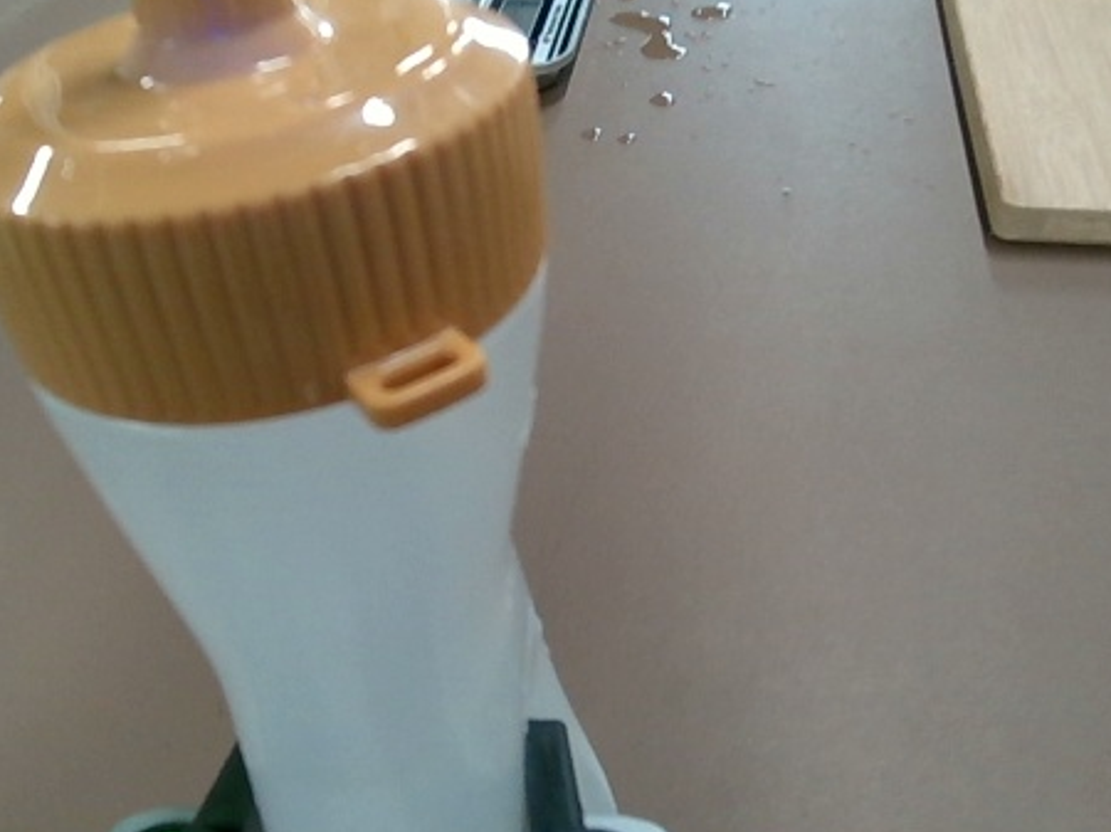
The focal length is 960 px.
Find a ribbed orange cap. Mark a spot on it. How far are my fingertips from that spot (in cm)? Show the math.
Where the fingertips would meet: at (412, 774), depth ≈ 16.4 cm
Ribbed orange cap: at (253, 198), depth ≈ 6.3 cm
Forward = object depth − fingertip depth = 6.3 − 16.4 = -10.1 cm
Right of the fingertips ≈ -0.4 cm
Down from the fingertips ≈ -7.5 cm
Total distance = √(forward² + right² + down²) = √((-10.1)² + (-0.4)² + (-7.5)²) = 12.6 cm
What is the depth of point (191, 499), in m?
0.079
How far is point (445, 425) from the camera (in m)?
0.079
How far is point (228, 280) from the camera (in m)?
0.065
